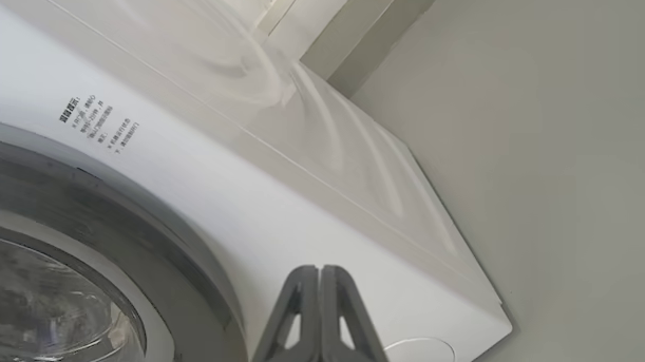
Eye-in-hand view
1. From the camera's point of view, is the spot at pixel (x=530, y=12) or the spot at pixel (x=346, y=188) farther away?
spot at pixel (x=530, y=12)
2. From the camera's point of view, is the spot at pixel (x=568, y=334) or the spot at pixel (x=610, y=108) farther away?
spot at pixel (x=610, y=108)
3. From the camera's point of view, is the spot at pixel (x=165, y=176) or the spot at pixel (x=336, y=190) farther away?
spot at pixel (x=336, y=190)
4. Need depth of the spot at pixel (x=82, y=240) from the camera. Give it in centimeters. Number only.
38.0
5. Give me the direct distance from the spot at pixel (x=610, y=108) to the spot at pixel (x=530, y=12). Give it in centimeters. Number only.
30.9
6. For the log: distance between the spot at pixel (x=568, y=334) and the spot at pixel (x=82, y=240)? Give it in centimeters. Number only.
48.6
